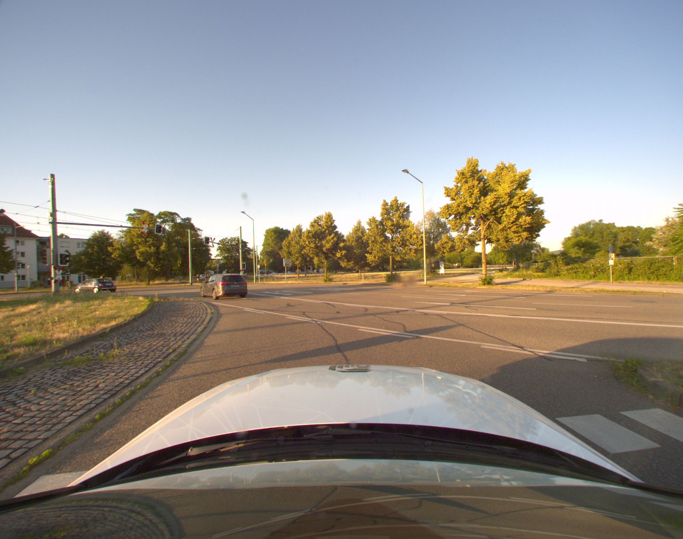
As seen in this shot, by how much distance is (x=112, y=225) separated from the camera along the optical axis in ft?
71.7

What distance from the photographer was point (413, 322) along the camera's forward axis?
23.0 feet

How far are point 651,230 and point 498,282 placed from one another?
291 feet

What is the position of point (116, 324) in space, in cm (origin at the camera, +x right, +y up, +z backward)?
(-608, -147, -674)

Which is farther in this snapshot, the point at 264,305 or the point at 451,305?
the point at 264,305

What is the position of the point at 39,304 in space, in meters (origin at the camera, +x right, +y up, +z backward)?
(-14.06, -1.67, -11.70)

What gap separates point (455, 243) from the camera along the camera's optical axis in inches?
875

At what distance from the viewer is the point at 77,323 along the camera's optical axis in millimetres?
6707

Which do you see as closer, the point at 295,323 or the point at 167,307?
the point at 295,323

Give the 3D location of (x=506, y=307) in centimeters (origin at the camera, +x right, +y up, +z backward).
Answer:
(607, -149, -966)

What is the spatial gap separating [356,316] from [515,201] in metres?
15.5

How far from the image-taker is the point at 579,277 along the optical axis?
22.6 meters

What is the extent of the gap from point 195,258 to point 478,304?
197ft

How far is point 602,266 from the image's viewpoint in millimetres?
22859

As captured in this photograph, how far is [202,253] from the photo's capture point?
60656mm

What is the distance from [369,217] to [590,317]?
20898 mm

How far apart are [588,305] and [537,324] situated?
571 centimetres

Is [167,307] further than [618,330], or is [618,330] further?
[167,307]

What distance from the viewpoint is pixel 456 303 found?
437 inches

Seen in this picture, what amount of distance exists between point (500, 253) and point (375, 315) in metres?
46.7

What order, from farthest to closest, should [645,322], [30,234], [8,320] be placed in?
[30,234] → [8,320] → [645,322]

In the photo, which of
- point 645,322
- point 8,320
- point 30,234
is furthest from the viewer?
point 30,234

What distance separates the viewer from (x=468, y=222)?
2292 centimetres
